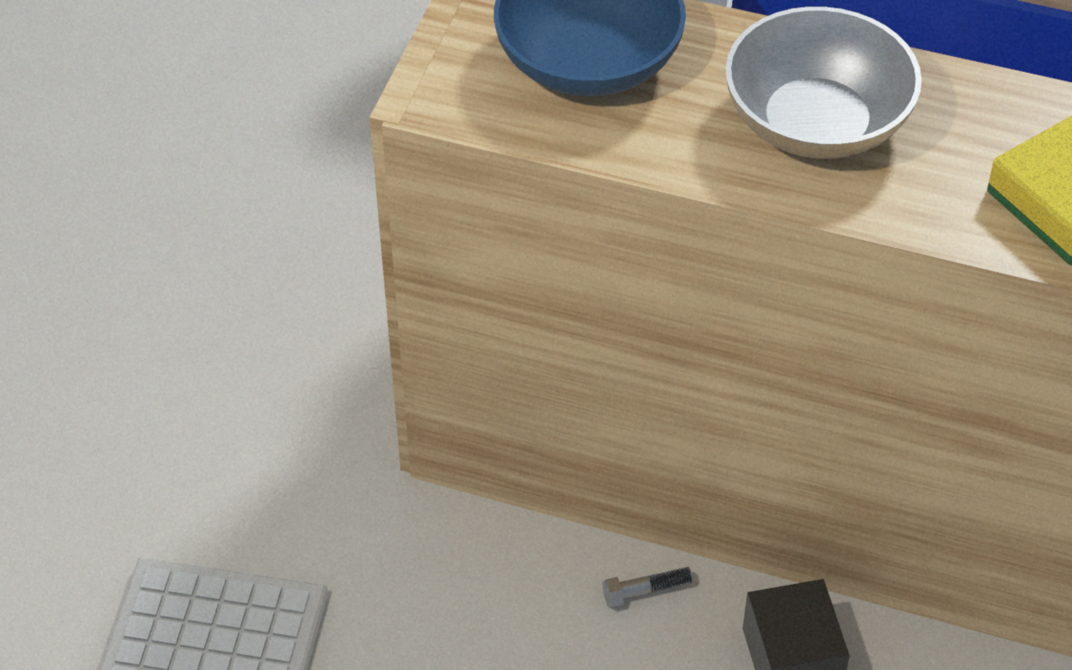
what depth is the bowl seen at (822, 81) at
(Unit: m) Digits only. 1.28
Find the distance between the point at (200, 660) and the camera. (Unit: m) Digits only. 1.42
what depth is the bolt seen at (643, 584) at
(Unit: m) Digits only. 1.46
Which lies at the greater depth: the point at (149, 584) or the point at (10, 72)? point at (10, 72)
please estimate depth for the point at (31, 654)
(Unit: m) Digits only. 1.44
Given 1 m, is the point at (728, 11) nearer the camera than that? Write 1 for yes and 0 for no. 0
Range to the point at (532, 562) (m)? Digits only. 1.49
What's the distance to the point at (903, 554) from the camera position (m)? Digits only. 1.41
